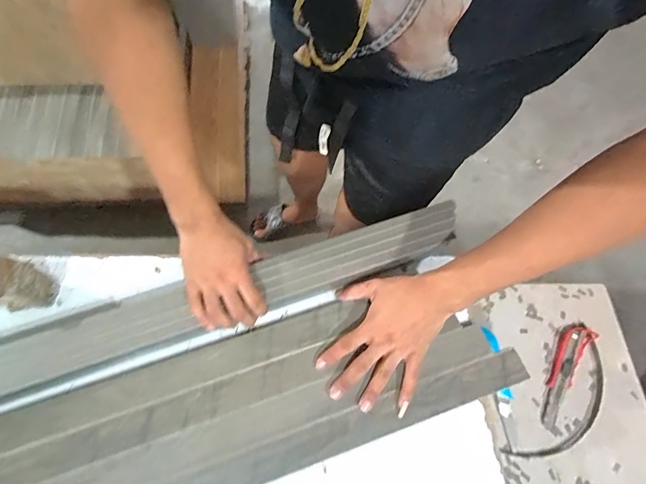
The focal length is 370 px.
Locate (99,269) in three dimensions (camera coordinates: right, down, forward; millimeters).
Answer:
(-348, 43, 538)

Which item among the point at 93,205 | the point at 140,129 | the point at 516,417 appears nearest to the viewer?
the point at 140,129

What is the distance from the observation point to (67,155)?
3.429ft

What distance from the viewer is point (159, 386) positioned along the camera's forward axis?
47.6cm

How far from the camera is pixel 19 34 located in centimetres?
99.5

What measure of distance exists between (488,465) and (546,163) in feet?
5.293

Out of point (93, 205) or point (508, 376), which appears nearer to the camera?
point (508, 376)

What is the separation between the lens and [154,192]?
1.326m

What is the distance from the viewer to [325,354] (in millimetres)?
507

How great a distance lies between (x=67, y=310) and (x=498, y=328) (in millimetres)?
730

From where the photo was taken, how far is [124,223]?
1454 millimetres

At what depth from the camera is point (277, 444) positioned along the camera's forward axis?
47.1cm

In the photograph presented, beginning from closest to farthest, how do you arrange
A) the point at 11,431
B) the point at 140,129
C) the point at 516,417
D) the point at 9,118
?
1. the point at 140,129
2. the point at 11,431
3. the point at 516,417
4. the point at 9,118

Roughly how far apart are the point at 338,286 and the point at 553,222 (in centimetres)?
28.1

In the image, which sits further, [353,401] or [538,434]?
[538,434]

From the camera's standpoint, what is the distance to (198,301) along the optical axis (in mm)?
471

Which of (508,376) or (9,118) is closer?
(508,376)

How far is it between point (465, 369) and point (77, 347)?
1.703 ft

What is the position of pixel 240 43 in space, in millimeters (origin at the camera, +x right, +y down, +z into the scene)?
(-388, -918, 1682)

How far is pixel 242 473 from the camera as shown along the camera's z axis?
453 millimetres

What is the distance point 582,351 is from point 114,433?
0.774 m

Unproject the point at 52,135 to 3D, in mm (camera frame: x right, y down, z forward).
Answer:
(-836, -327, 1052)

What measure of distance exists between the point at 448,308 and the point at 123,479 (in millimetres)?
449
